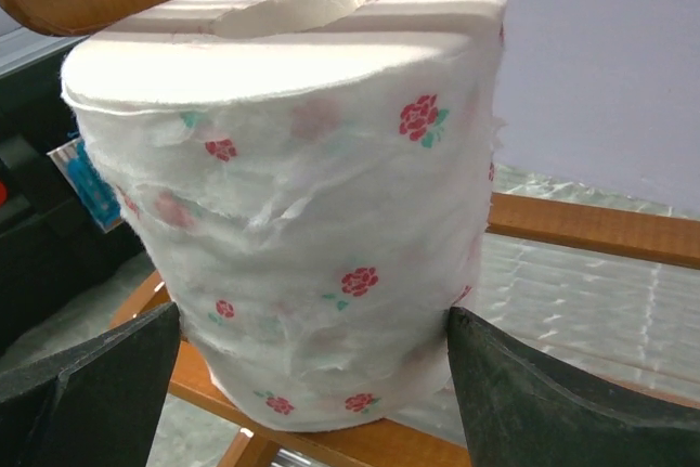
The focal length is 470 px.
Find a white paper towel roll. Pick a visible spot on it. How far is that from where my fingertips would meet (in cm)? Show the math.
Where the fingertips would meet: pixel (310, 317), depth ≈ 14.9 cm
White paper towel roll: pixel (289, 148), depth ≈ 8.6 cm
Forward = object depth − fingertip depth = 8.6 − 14.9 = -6.3 cm
Right of the fingertips ≈ -0.1 cm
Down from the fingertips ≈ -3.9 cm
Straight-line distance = √(forward² + right² + down²) = √((-6.3)² + (-0.1)² + (-3.9)²) = 7.4 cm
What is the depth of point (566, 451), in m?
0.073
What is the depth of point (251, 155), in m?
0.087
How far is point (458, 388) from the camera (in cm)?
13.3
